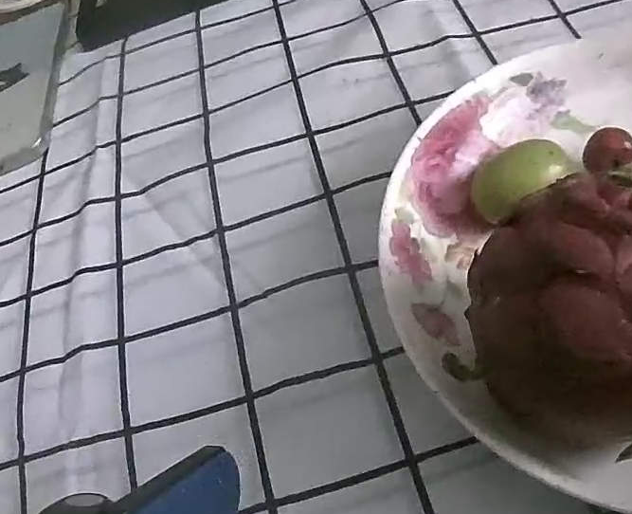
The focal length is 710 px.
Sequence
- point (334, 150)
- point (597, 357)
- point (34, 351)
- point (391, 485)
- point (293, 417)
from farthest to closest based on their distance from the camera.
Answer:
point (334, 150), point (34, 351), point (293, 417), point (391, 485), point (597, 357)

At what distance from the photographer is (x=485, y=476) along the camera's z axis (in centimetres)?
20.3

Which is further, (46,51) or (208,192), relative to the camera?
(46,51)

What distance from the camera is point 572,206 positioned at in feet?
0.542

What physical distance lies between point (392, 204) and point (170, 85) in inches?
7.13

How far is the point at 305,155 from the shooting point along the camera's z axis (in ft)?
1.007

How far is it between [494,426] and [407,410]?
0.046 m

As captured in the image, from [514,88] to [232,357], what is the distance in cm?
15.1

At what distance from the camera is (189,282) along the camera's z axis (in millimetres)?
278

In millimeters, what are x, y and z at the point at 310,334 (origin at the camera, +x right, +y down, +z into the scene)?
(-2, 27, 250)

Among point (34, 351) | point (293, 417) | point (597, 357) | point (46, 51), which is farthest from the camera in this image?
point (46, 51)

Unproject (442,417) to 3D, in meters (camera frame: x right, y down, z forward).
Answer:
(0.040, 0.051, 0.218)

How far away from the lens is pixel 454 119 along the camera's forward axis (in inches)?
10.24

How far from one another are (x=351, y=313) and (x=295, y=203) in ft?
0.200

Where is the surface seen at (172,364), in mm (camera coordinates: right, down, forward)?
(-54, 39, 255)

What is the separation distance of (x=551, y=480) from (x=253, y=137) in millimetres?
211

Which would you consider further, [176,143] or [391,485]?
[176,143]

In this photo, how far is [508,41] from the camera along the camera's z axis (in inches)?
12.95

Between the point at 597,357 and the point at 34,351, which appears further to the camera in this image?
the point at 34,351

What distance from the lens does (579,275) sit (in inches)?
6.09

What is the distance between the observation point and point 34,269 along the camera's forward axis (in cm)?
30.4

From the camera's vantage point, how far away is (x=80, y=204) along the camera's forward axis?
0.324 m

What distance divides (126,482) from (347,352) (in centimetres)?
9.0
